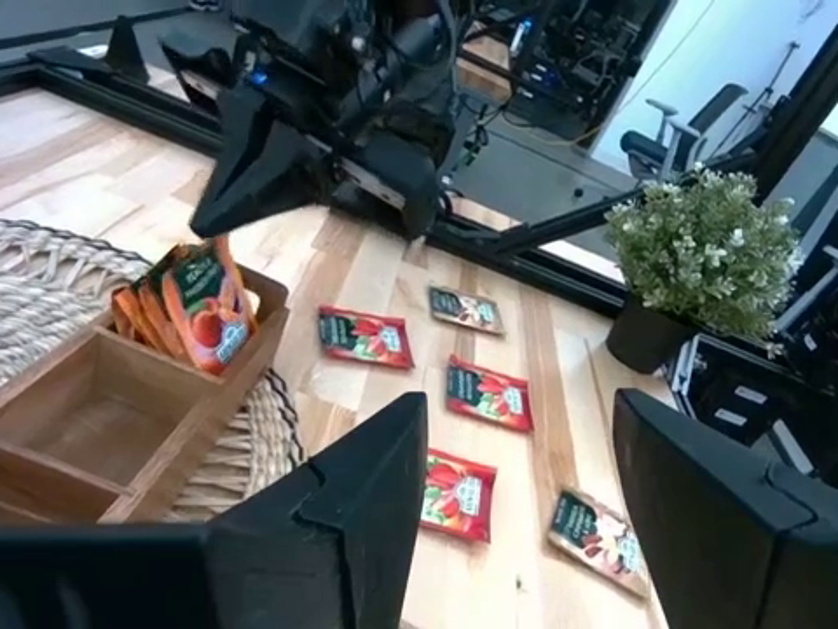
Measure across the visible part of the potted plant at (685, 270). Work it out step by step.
True span ~ 15.6 cm
Endpoints: (621, 270), (792, 272)
Span in pixels = sqrt((792 - 621)**2 + (272 - 270)**2) = 171 px
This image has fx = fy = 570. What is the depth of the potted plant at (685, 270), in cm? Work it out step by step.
Depth = focal length * true span / span in pixels = 570 * 15.6 / 171 = 52.0 cm
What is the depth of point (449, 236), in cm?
66.1
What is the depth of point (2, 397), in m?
0.239
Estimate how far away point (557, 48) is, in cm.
241.6
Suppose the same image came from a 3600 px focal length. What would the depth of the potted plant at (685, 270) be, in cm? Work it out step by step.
Depth = focal length * true span / span in pixels = 3600 * 15.6 / 171 = 328.4 cm
